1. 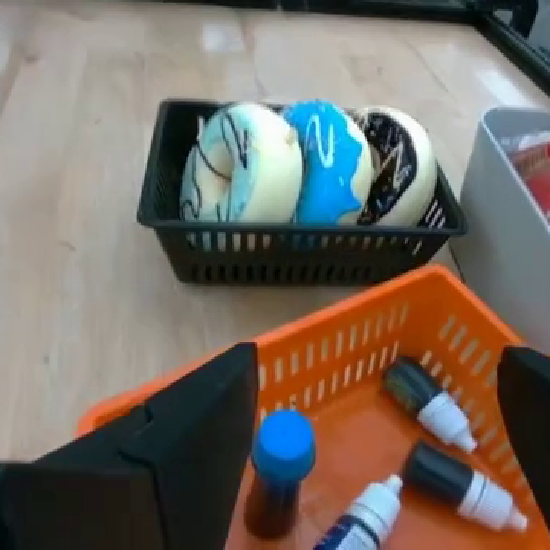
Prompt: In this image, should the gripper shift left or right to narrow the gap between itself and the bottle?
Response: Right

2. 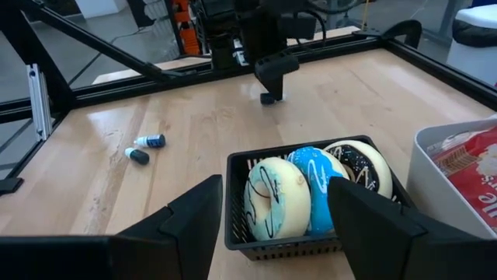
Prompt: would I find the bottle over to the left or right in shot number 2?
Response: Left

